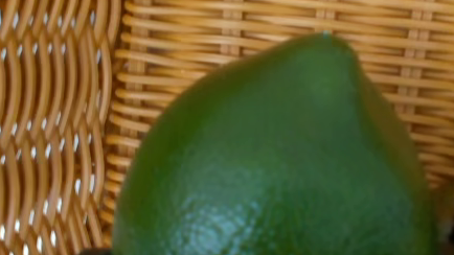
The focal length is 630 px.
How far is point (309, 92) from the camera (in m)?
0.096
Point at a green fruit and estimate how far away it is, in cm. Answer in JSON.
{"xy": [274, 233], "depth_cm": 9.0}
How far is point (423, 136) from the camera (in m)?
0.173
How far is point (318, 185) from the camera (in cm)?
9.2
